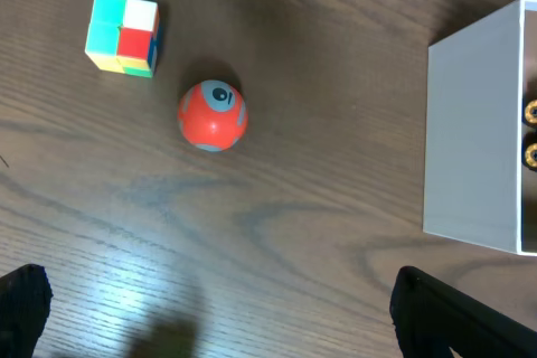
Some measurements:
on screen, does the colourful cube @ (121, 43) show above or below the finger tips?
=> above
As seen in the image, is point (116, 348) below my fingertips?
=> yes
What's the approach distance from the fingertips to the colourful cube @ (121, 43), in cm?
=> around 22.5 cm
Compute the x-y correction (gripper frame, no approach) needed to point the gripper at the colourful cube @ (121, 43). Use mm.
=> left 74 mm; up 27 mm
